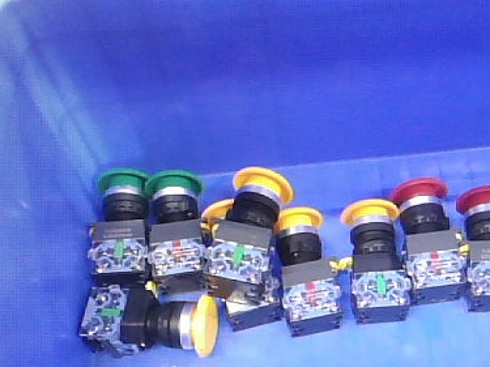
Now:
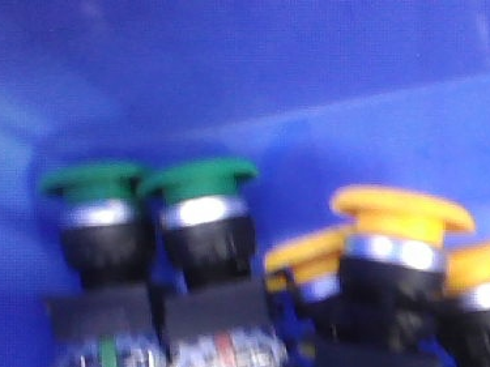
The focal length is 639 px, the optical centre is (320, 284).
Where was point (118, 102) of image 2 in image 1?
[143, 145]
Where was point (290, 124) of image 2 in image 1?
[220, 174]
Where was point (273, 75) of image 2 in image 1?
[214, 143]
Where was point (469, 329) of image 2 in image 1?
[290, 242]
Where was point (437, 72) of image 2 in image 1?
[289, 155]
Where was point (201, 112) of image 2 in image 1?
[179, 159]
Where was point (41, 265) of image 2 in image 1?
[91, 211]
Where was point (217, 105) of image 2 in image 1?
[187, 156]
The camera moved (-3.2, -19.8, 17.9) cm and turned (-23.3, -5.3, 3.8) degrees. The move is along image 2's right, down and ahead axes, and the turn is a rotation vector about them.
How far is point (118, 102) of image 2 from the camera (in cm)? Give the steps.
In image 1: (143, 145)
Lens distortion: small
Corrected for the turn = (143, 145) rotated by (23.3, 5.3, -3.8) degrees = (158, -151)
Shift in y = -151 − 102 = -253 px
Pixels from centre = -151 − 284 = -435 px
Depth = (focal length × move down − pixels from centre × move ahead) / shift = (639 × (-19.8) − (-435) × 17.9) / (-253) = (-12652.2 − (-7786.5)) / (-253) = -4865.7 / (-253) = 19.2 cm
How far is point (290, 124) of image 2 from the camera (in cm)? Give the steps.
In image 1: (220, 174)
Lens distortion: small
Corrected for the turn = (220, 174) rotated by (23.3, 5.3, -3.8) degrees = (251, -122)
Shift in y = -122 − 124 = -246 px
Pixels from centre = -122 − 284 = -406 px
Depth = (focal length × move down − pixels from centre × move ahead) / shift = (639 × (-19.8) − (-406) × 17.9) / (-246) = (-12652.2 − (-7267.4)) / (-246) = -5384.8 / (-246) = 21.9 cm
